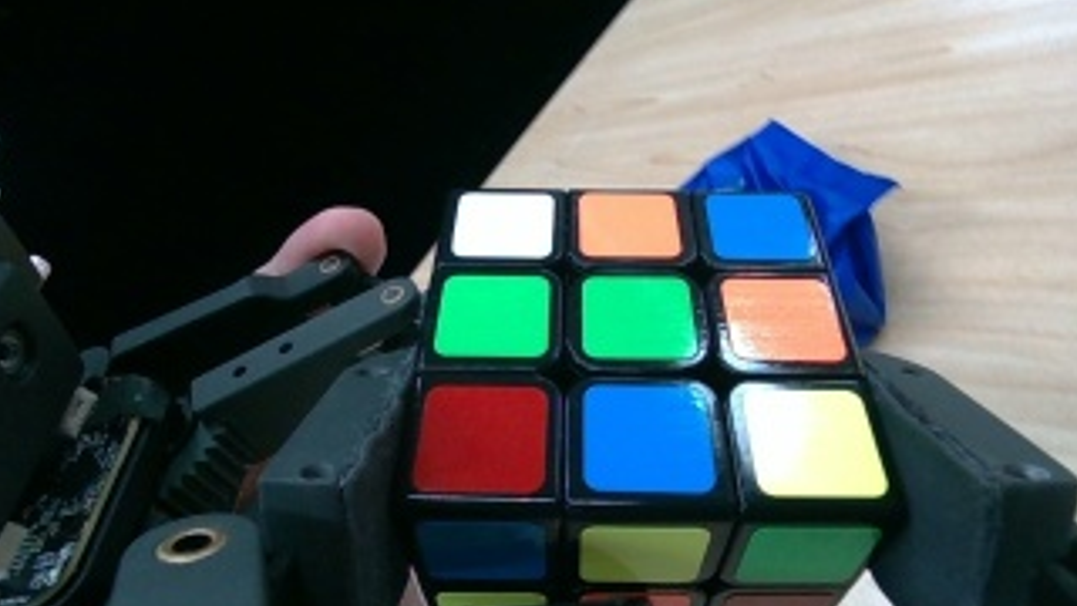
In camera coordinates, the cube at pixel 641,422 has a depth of 8cm.
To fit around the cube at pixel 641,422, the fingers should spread 5cm.
